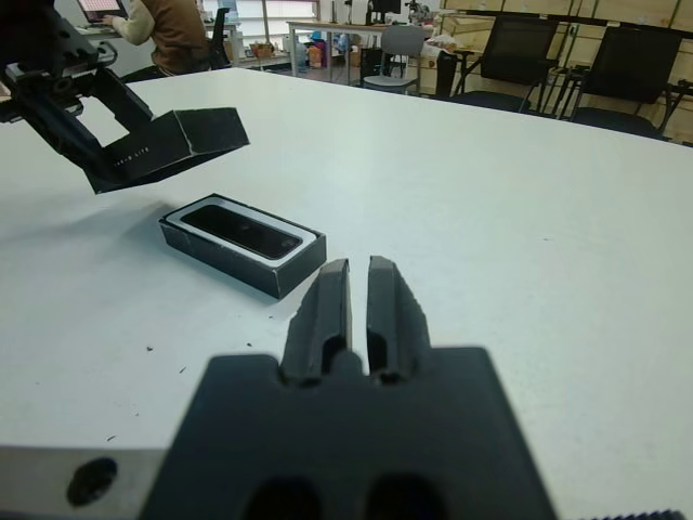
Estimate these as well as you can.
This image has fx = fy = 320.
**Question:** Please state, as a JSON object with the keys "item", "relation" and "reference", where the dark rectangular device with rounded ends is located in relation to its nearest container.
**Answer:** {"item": "dark rectangular device with rounded ends", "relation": "in", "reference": "open black box with a white interior"}

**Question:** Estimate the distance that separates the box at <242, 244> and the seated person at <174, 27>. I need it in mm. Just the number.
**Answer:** 2148

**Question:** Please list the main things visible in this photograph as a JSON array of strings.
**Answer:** ["white table", "open black box", "dark device", "black box lid", "gripper holding the lid", "gripper in the foreground", "chairs", "person", "desks", "monitors"]

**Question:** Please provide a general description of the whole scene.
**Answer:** A gripper with two dark fingers extends over a white table, on which an open black box holds a dark device in a white interior. To the left, another black gripper holds what appears to be the lid of the box above the table. In the background, there are chairs, desks, monitors and a person in a brown vest, which suggests an office or laboratory.

